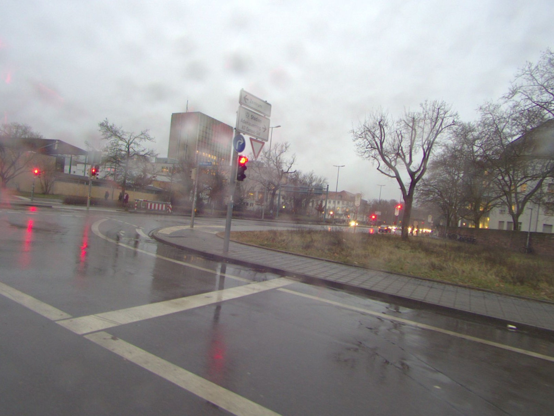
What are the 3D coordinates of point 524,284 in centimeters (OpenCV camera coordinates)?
(743, 220, 1060)

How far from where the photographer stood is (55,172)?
4291 cm

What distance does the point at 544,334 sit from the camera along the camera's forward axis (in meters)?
6.63

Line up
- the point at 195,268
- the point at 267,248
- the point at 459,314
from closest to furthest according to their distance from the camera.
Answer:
the point at 459,314
the point at 195,268
the point at 267,248

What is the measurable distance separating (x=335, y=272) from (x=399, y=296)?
7.41 feet

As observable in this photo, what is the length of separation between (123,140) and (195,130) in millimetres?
50225

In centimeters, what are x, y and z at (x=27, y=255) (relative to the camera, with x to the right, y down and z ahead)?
(-548, 100, 721)

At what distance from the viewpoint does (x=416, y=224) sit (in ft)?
170

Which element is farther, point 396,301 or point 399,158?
point 399,158

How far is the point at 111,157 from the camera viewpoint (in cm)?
5339

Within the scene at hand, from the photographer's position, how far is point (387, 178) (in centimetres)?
2508

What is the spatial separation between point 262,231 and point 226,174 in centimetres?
860

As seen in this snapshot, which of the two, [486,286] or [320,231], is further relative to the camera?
[320,231]

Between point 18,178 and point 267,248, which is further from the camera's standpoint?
point 18,178

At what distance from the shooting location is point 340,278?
9123mm

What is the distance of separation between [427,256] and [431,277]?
14.4 ft

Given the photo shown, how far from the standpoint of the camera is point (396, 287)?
8.86 metres

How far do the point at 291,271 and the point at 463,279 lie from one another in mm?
5469

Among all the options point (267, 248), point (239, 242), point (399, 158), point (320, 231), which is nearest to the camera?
point (267, 248)

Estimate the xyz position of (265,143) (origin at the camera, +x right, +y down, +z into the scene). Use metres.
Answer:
(-0.43, -2.22, 12.33)

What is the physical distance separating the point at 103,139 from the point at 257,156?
4728cm

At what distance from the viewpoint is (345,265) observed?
11.4 metres

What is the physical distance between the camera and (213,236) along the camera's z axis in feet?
50.5
